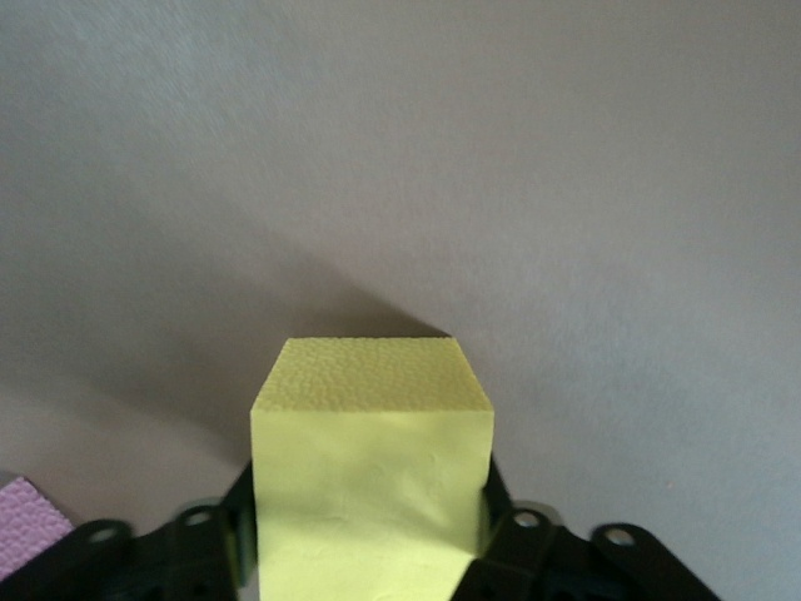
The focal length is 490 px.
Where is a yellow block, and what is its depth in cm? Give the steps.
Position in the image: (371, 428)
Endpoints: (254, 469), (487, 469)
Apparent span = 487 - 254 = 233 px
True span: about 6.0 cm
Distance from the camera = focal length * true span / apparent span = 490 * 6.0 / 233 = 12.6 cm
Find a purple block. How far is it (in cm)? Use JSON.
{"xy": [31, 525], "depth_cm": 17.2}
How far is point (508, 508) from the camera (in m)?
0.119
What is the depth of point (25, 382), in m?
0.171
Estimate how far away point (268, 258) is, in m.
0.169
